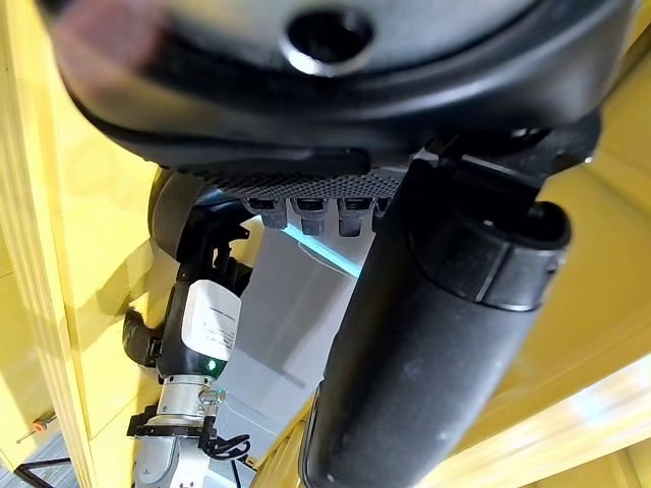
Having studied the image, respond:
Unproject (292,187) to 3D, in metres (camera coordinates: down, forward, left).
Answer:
(-0.020, 0.089, 0.014)

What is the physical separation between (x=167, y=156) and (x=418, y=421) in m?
0.080

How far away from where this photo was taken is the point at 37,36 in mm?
167

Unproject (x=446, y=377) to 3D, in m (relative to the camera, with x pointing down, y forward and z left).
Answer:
(0.025, 0.064, -0.022)

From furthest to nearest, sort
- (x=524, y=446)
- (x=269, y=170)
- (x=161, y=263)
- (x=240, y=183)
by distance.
(x=161, y=263) > (x=524, y=446) > (x=240, y=183) > (x=269, y=170)

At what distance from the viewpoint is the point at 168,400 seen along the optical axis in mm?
295

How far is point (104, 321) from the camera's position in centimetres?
37.0

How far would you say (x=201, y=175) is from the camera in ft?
0.260

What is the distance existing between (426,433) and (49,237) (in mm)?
321

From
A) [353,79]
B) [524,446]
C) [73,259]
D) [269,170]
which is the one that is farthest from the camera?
[73,259]

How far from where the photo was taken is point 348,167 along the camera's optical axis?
2.51 inches

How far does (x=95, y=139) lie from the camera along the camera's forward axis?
0.233 meters

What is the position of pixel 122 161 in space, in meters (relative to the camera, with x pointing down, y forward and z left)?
(-0.082, 0.266, 0.187)

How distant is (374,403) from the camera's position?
0.075 metres

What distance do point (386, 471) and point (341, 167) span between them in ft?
0.264

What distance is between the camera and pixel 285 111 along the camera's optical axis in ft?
0.162

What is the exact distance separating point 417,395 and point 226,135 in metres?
0.066

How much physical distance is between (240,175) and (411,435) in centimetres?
7.9

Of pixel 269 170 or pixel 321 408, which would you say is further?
pixel 321 408

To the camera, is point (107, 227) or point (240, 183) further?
point (107, 227)

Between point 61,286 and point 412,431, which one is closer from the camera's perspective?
point 412,431

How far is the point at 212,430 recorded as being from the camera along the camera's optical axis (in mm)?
290

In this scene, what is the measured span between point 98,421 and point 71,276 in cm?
36.1
